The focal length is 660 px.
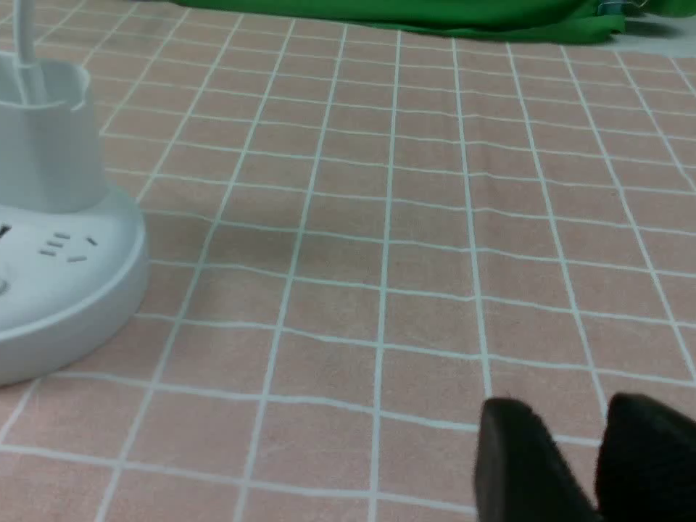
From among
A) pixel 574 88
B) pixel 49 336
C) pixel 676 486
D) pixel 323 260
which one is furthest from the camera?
pixel 574 88

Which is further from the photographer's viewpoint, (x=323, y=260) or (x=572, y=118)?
(x=572, y=118)

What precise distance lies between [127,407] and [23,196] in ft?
0.365

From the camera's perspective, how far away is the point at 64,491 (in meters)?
0.228

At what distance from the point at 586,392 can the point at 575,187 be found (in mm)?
163

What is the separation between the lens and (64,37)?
0.506m

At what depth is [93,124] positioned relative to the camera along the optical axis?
28.8cm

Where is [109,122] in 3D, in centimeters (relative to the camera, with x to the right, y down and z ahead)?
(-15.4, -8.9, 41.7)

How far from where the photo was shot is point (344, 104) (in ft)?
1.523

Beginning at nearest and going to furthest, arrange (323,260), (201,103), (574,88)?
(323,260) → (201,103) → (574,88)

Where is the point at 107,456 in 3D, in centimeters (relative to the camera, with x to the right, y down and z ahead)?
(-8.9, 7.3, 24.0)

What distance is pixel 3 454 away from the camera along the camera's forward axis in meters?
0.236

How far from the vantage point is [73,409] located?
25.3cm

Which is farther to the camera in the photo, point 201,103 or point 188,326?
point 201,103

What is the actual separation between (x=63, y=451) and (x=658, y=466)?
0.207m

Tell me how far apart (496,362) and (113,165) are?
9.60 inches

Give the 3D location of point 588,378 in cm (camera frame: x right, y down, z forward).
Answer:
(10.5, 5.2, 29.5)

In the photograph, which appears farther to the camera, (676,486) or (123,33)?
(123,33)

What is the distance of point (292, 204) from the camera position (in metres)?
0.370

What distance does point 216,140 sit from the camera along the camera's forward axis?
0.414 metres

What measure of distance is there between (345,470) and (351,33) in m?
0.414

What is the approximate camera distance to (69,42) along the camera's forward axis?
50.1 cm

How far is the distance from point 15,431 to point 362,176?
0.236 meters
